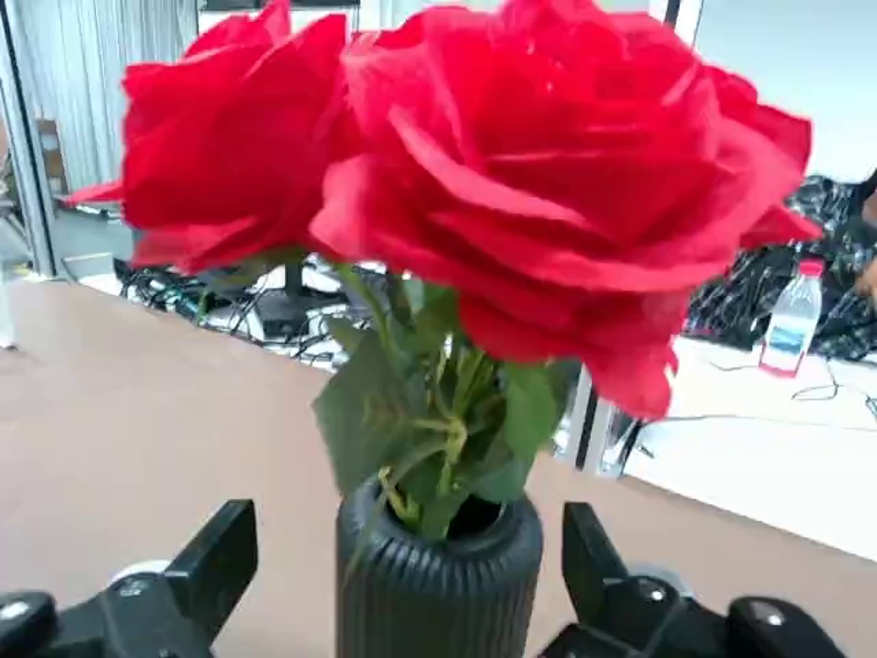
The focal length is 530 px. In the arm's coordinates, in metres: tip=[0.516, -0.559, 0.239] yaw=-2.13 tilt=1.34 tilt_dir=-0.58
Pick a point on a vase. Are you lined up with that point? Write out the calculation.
Vase: pixel (418, 596)
Spot straight below the gripper: (412, 509)
Offset right in the image ≈ 0.004 m
Offset up in the image ≈ 0.014 m, after correcting for the viewing angle (in raw pixels, the point is below the landing spot)
Image right, in the arm's axes = (cos(yaw), sin(yaw)) = (cos(-2.13), sin(-2.13)) = (-0.531, -0.848)
Image up, in the arm's axes = (-sin(yaw), cos(yaw)) = (0.848, -0.531)
Move = offset right × image right + offset up × image up = 0.004 × (-0.531, -0.848) + 0.014 × (0.848, -0.531) = (0.010, -0.011) m
Goal = tip + move = (0.516, -0.559) + (0.010, -0.011) = (0.526, -0.570) m
Distance to move = √(0.010² + (-0.011)²) = 0.015 m
Lined up (within 0.02 m)? 0.015 < 0.02, so yes
